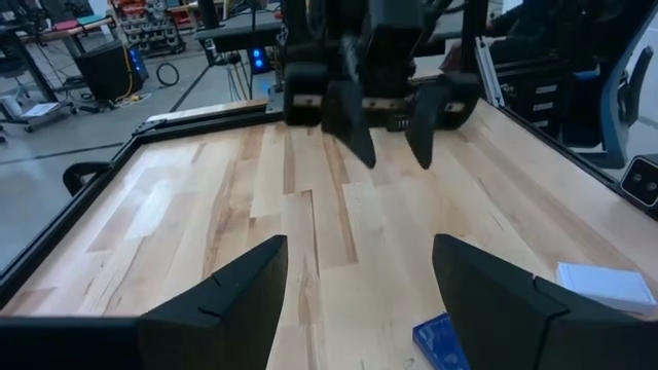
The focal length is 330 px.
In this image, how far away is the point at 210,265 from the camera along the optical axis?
384 millimetres

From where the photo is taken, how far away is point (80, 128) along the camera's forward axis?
11.384 ft

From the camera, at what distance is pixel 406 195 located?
44.2cm

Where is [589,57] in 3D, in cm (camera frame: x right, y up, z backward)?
(57.4, 29.2, -73.4)

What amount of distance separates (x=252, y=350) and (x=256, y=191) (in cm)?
43.9

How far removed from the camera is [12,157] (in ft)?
10.056

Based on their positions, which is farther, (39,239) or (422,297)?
(39,239)

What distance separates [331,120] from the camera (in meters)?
0.296

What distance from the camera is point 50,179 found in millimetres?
2607

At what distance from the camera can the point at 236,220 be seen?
1.467 feet

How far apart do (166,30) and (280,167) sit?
18.381ft

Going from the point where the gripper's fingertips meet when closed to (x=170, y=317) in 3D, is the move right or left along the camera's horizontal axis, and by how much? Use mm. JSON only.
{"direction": "left", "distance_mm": 38}

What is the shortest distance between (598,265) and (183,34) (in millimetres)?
6131

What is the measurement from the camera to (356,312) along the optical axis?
0.309m

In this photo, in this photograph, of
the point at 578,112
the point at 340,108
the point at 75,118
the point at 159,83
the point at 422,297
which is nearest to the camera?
the point at 340,108

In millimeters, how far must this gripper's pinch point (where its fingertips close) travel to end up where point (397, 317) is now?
218

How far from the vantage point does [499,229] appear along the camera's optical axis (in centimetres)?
37.0

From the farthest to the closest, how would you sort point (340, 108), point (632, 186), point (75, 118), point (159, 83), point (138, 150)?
point (159, 83) > point (75, 118) > point (138, 150) > point (632, 186) > point (340, 108)

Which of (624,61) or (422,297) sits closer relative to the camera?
(422,297)

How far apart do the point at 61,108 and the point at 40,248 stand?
4372 mm

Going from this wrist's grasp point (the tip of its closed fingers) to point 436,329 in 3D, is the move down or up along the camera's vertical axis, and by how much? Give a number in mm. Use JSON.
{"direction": "down", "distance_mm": 92}

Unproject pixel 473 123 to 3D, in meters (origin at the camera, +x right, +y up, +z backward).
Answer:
(0.250, 0.114, -0.586)

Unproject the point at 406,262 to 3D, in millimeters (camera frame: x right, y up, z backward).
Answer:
(78, -78, -349)

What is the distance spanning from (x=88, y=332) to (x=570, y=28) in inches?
37.35

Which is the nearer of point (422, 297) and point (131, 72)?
point (422, 297)

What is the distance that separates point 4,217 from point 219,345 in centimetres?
310.0

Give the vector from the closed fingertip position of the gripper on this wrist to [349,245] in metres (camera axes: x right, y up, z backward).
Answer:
(0.009, -0.046, -0.272)
